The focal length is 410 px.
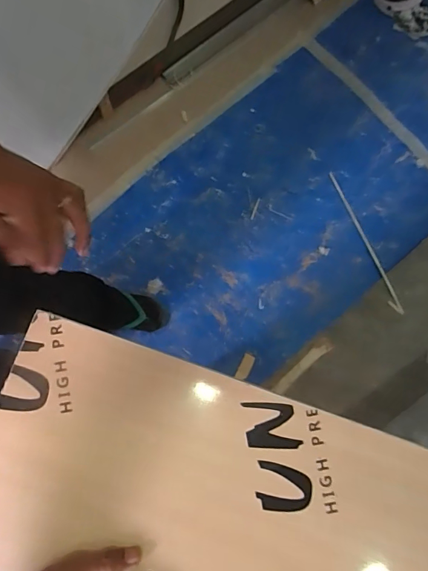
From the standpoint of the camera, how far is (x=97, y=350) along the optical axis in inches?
17.75

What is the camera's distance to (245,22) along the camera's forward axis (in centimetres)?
146.4

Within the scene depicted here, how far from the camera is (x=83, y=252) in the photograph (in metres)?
0.463

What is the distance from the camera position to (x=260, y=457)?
432mm

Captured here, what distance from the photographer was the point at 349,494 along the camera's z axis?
42.2 cm

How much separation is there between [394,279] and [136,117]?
1005 mm

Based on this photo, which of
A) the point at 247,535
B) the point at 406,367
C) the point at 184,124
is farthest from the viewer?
the point at 184,124

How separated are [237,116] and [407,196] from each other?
62.9 centimetres

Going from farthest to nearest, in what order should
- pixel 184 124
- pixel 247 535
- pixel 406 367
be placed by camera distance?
pixel 184 124, pixel 406 367, pixel 247 535

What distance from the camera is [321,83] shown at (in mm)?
1456

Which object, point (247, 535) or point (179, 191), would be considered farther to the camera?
point (179, 191)

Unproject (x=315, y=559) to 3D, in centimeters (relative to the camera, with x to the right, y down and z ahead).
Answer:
(10.6, 28.4, 42.0)

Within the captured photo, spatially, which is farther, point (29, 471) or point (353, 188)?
point (353, 188)

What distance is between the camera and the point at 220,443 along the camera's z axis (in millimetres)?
433

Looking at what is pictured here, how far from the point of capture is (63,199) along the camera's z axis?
1.410 ft

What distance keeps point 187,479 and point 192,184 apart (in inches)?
42.80

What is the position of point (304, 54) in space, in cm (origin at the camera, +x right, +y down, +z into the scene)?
(31.9, -80.9, 147.2)

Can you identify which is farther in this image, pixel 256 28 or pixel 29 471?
pixel 256 28

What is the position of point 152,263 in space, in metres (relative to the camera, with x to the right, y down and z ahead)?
(-0.195, -0.070, 1.311)

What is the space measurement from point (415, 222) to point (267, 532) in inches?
47.11

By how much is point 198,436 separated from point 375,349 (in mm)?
988

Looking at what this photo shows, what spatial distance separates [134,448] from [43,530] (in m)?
0.126

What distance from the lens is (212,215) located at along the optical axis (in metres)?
1.358
